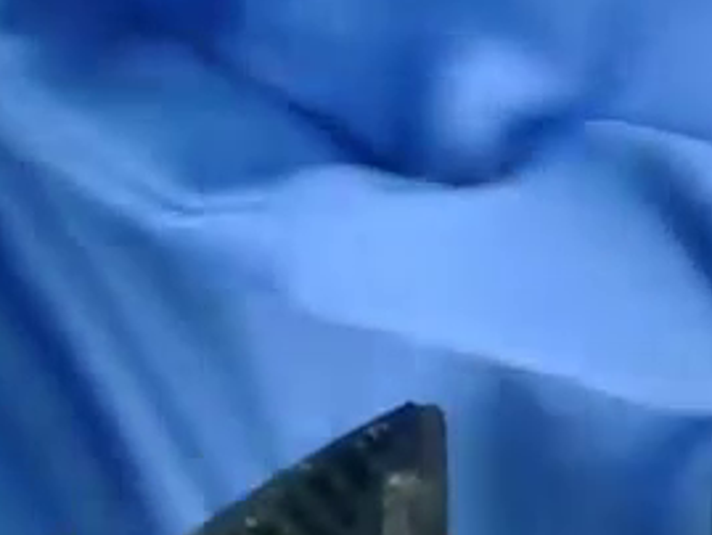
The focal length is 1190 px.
### Quick sanity check: the spot at pixel (213,88) more than 0.09 m out from the camera? Yes or no?
Yes.

### Check: the spot at pixel (517,199) nearer than 0.08 m to camera? Yes or no?
No.

### Looking at this photo, what's the depth of the spot at pixel (131,255)?
Around 0.140 m.

### What is the direct line distance between the spot at pixel (213,88) and the spot at pixel (96,59)?
Around 0.012 m.

